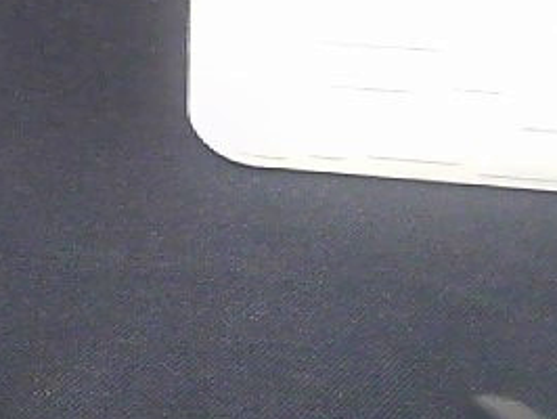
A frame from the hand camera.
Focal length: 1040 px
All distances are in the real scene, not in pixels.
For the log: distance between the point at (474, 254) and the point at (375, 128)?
approximately 72 millimetres
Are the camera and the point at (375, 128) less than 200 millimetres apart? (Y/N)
N
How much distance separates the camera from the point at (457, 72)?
approximately 441 millimetres
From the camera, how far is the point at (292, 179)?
approximately 491 millimetres
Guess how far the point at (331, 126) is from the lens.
approximately 465 millimetres
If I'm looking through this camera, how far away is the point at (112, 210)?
approximately 459 millimetres
